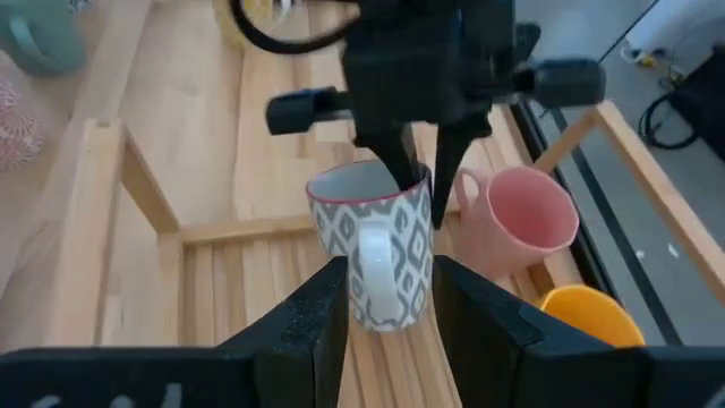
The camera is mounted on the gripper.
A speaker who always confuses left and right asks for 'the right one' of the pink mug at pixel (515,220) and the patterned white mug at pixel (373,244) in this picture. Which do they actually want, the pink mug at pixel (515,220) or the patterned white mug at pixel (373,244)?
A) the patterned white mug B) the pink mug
A) the patterned white mug
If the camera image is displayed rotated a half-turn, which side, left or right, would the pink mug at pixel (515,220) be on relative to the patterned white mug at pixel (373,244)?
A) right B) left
B) left
